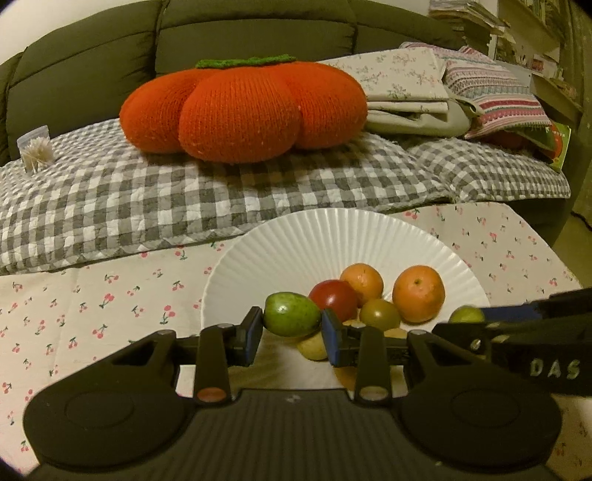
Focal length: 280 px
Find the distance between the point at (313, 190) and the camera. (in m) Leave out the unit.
0.299

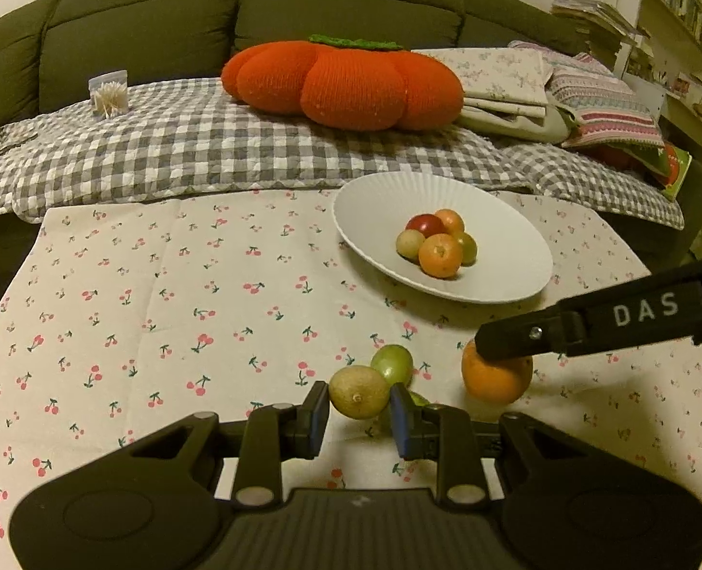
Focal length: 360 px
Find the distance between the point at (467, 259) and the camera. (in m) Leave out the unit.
0.322

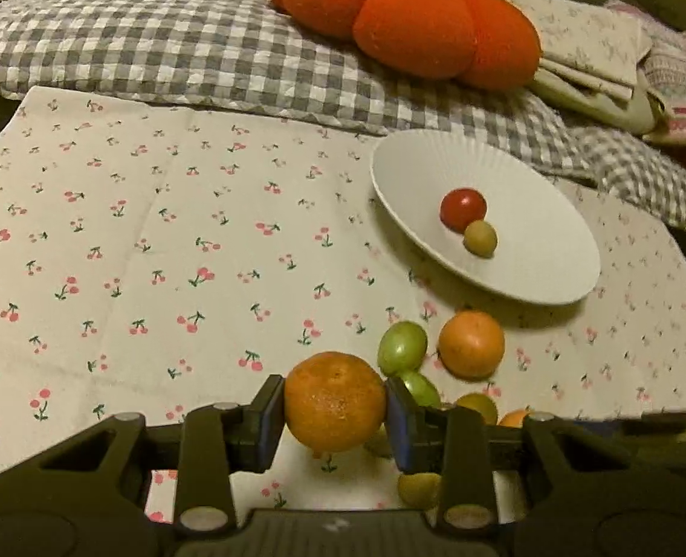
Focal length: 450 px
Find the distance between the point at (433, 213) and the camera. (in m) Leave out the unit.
0.367

